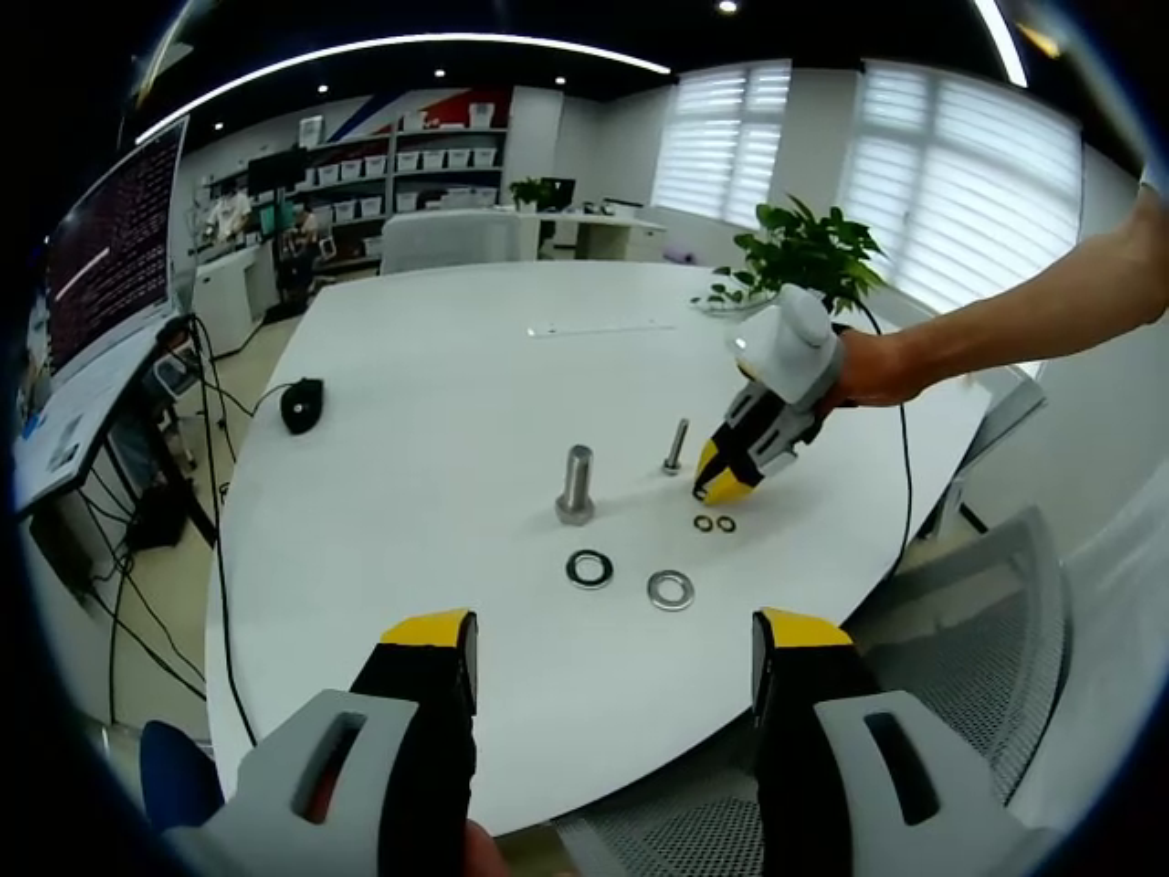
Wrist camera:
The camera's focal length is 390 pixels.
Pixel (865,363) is 17.6 centimeters above the table.
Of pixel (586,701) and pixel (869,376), pixel (586,701) is lower.
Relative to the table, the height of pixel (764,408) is 9.8 centimeters.
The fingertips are 13.4 centimeters off the table.
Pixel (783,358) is 16.5 centimeters above the table.
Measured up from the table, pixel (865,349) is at 18.5 centimeters.
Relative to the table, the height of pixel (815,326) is 19.5 centimeters.
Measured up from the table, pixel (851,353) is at 17.8 centimeters.
